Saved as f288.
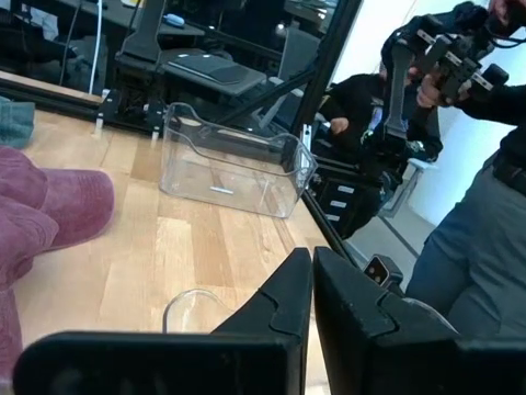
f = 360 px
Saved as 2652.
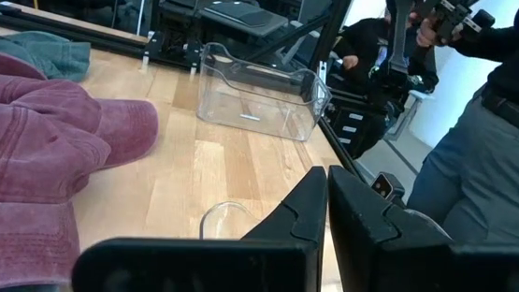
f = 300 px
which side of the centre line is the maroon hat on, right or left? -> Left.
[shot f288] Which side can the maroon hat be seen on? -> Left.
